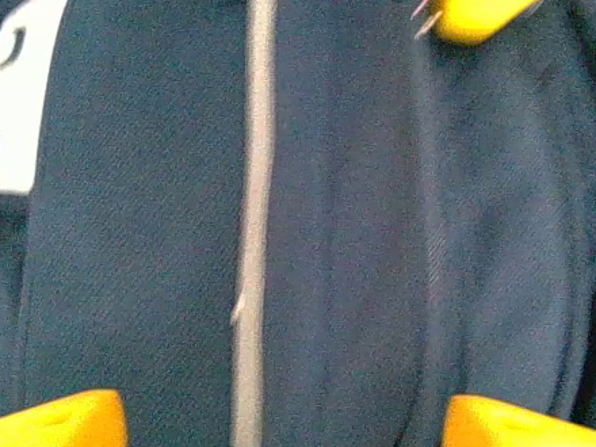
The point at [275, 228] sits 6.1 inches from the camera.
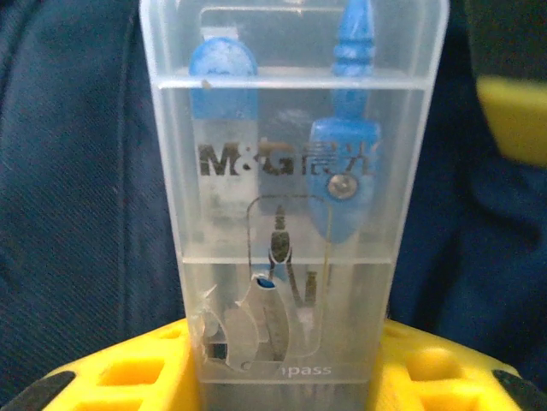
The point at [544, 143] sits 3.4 inches from the camera.
